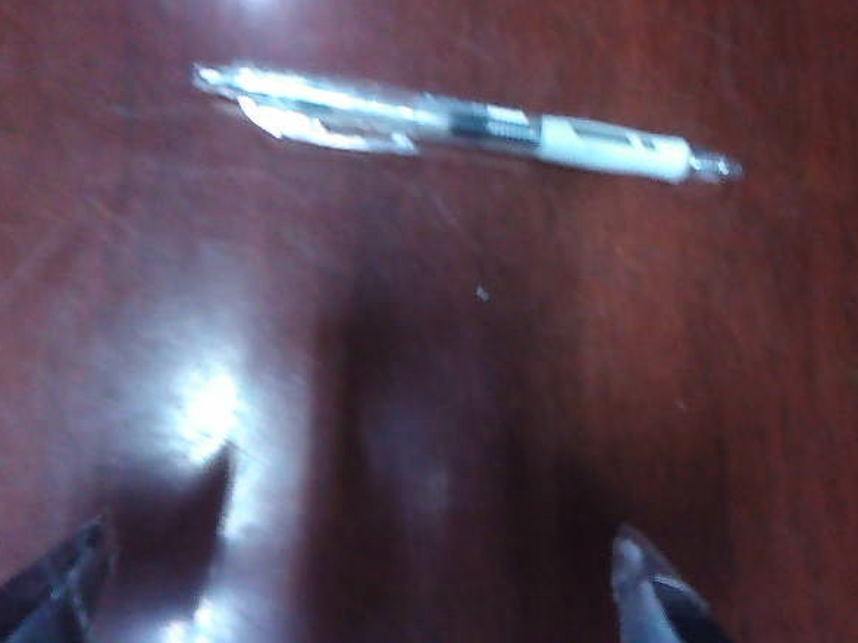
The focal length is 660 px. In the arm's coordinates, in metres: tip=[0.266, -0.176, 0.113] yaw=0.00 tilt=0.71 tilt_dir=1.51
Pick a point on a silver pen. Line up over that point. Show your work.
Silver pen: pixel (351, 115)
Where the gripper would land: (369, 505)
Error right in the image ≈ -0.008 m
Error up in the image ≈ 0.096 m
Image right, in the arm's axes = (cos(yaw), sin(yaw)) = (cos(0.00), sin(0.00)) = (1.000, 0.000)
Image up, in the arm's axes = (-sin(yaw), cos(yaw)) = (0.000, 1.000)
Move = error right × image right + error up × image up = -0.008 × (1.000, 0.000) + 0.096 × (0.000, 1.000) = (-0.008, 0.096) m
New position = tip + move = (0.266, -0.176) + (-0.008, 0.096) = (0.258, -0.080) m
Distance to move = √((-0.008)² + 0.096²) = 0.096 m
Lined up before the move (within 0.02 m)? 0.096 ≥ 0.02, so no
